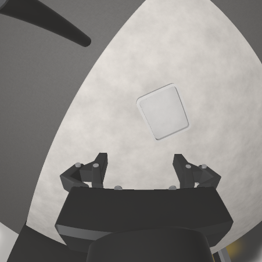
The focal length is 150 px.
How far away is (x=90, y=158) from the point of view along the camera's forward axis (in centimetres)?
35.9

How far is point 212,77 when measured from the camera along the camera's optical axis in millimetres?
281

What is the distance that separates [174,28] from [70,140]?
1.140 feet

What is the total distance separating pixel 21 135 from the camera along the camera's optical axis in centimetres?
126.7

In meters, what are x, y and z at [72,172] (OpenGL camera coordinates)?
(-0.044, -0.031, -0.101)

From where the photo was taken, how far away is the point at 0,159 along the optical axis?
54.96 inches

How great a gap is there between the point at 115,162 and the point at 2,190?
2640mm

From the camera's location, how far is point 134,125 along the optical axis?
0.326 m

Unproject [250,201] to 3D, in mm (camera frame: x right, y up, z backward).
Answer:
(574, -328, -474)

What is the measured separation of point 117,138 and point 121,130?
2.3 cm

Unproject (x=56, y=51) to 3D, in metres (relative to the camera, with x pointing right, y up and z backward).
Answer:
(-0.608, 0.665, -0.980)

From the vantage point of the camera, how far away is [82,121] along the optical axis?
0.321 m

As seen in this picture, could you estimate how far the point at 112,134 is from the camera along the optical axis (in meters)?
0.334

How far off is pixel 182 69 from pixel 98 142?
0.249 m

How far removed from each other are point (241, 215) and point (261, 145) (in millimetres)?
450

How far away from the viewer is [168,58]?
0.270 m

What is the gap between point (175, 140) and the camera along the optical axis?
342 mm
